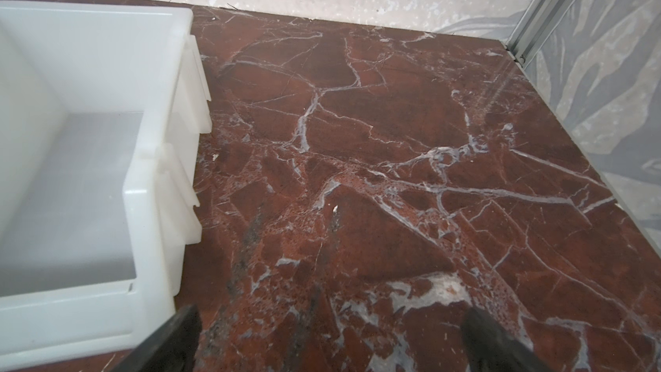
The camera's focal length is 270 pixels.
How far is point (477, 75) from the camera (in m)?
0.32
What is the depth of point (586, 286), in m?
0.18
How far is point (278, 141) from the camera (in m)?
0.23
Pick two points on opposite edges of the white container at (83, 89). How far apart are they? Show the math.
Real span ~ 18.4 cm
Opposite edges: (85, 4), (85, 355)
Apparent span = 355 - 4 = 351 px
